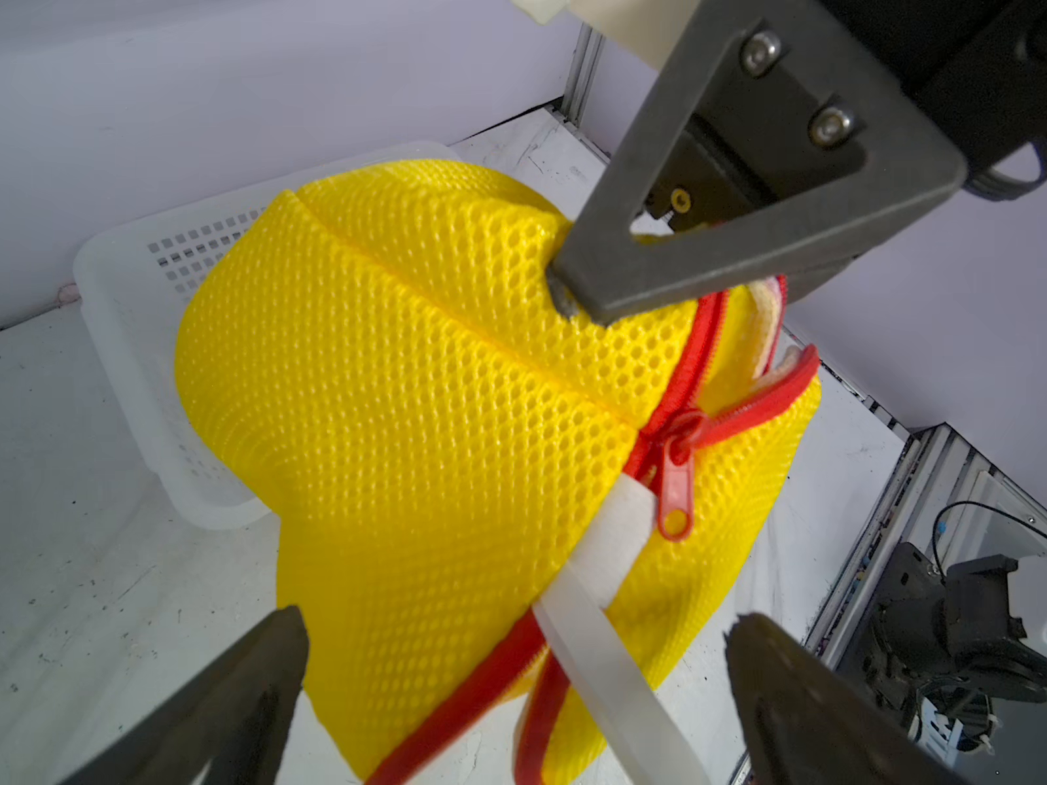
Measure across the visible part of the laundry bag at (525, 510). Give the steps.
Actual size ~ 16.0 cm
Edges: (177, 383), (731, 586)
Apparent size = sqrt((731 - 177)**2 + (586 - 383)**2) = 590 px
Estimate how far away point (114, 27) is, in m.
0.325
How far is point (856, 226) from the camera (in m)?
0.087
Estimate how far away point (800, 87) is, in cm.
9.2
